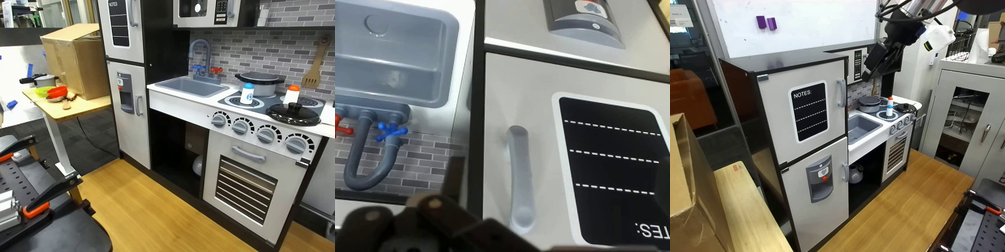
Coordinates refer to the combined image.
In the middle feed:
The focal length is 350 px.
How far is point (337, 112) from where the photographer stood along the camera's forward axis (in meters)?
0.568

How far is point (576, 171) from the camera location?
33.0 cm

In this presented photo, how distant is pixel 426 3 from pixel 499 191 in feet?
0.925

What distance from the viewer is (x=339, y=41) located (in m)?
0.585

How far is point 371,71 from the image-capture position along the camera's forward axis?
0.597 meters

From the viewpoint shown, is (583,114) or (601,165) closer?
(601,165)

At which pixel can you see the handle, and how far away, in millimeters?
(521, 178), 279 millimeters

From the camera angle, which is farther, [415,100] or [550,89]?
[415,100]

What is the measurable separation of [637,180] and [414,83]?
0.406 m

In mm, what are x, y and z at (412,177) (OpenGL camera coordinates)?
(-154, -88, -599)

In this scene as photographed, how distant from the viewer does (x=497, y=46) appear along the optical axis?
423 millimetres

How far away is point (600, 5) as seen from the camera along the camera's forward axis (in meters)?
0.482

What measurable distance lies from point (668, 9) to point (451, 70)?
44.2 cm

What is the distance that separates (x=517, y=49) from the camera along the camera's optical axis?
42.7cm

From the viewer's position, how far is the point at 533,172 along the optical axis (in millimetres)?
320

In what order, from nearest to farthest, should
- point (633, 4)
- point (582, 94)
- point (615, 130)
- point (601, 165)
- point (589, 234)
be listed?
point (589, 234)
point (601, 165)
point (615, 130)
point (582, 94)
point (633, 4)

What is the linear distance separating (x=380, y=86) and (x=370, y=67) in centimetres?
4.6

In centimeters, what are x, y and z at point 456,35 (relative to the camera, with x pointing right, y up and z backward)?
(-6.5, 12.8, -49.6)
